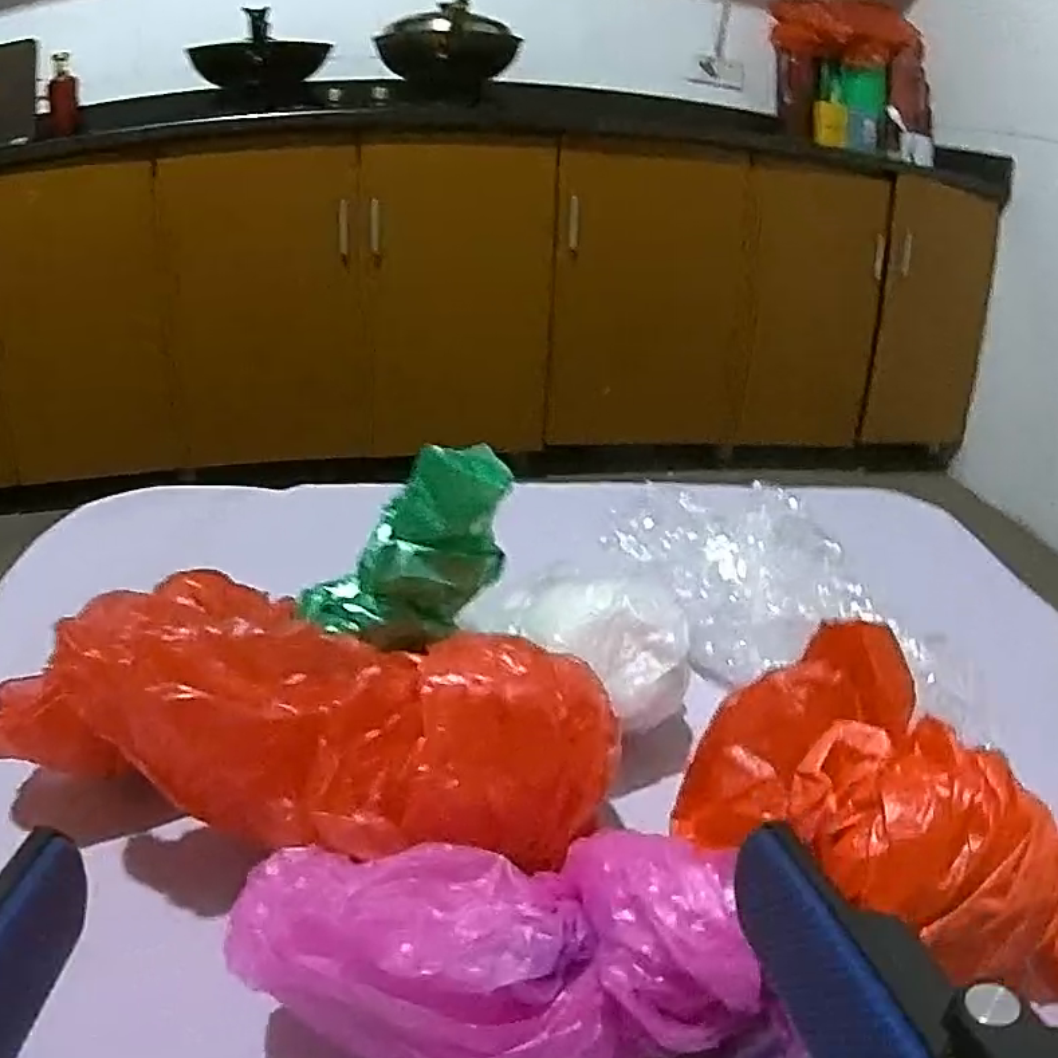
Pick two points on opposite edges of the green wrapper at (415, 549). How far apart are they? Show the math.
Physical span ≈ 3.6 cm
Edge pixels: (378, 517), (474, 599)
Span in pixels = √((474 − 378)² + (599 − 517)²) = 126 px
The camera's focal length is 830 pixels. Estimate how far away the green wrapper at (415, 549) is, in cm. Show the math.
Distance = focal length × physical span ÷ span in pixels = 830 × 3.6 ÷ 126 = 23.7 cm
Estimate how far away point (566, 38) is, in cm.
168.4
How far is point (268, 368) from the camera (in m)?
1.531
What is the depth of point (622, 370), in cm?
161.5
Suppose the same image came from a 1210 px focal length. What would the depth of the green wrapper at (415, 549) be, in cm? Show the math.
Distance = focal length × physical span ÷ span in pixels = 1210 × 3.6 ÷ 126 = 34.6 cm
